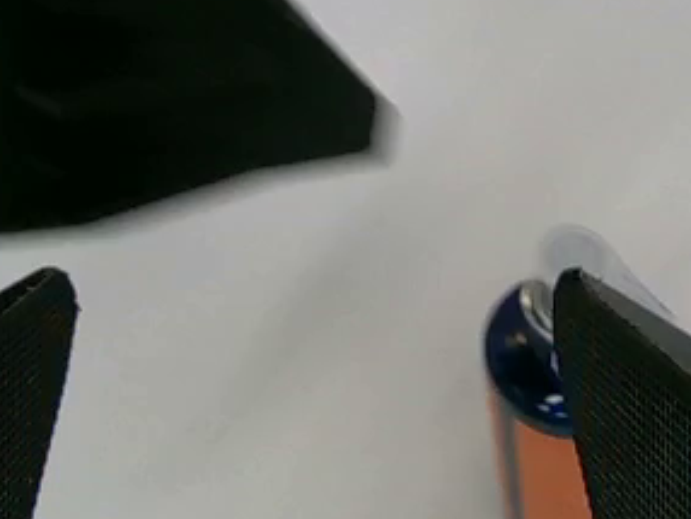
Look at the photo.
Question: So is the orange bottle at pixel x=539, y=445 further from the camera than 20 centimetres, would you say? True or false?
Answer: true

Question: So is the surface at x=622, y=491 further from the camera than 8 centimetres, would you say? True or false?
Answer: true

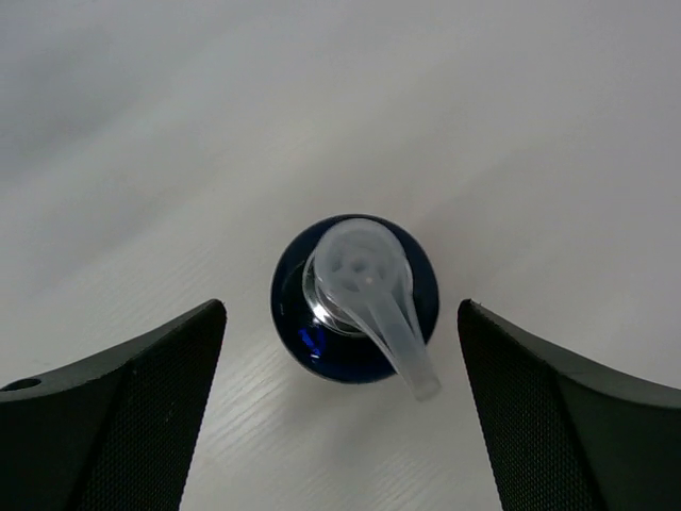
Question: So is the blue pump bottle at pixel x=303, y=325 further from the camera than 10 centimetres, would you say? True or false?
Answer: true

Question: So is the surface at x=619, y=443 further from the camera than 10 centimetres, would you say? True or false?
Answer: false

